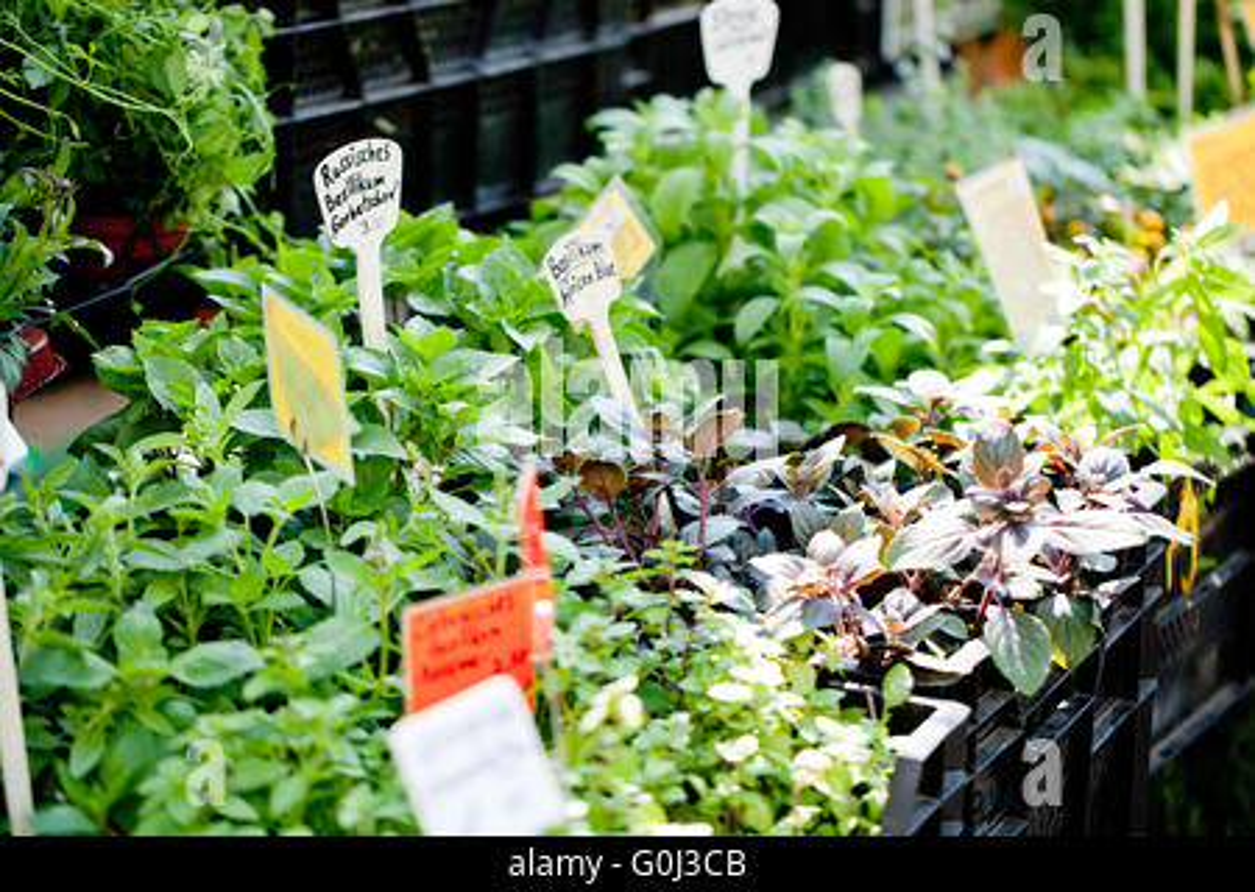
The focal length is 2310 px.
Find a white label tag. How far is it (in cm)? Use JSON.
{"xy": [1010, 243], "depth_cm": 186.2}
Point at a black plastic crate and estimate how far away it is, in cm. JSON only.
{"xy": [927, 770], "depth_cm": 131.1}
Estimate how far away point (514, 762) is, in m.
1.153
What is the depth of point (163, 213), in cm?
168.8
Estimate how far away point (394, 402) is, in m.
1.414
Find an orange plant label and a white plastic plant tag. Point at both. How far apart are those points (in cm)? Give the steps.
Orange plant label: at (469, 639), depth ≈ 121.9 cm
White plastic plant tag: at (363, 216), depth ≈ 147.5 cm
Gap across the image ≈ 26.3 cm
Depth gap = 147.5 - 121.9 = 25.6 cm
Total distance = √(gap across the image² + depth gap²) = √(26.3² + 25.6²) = 36.7 cm
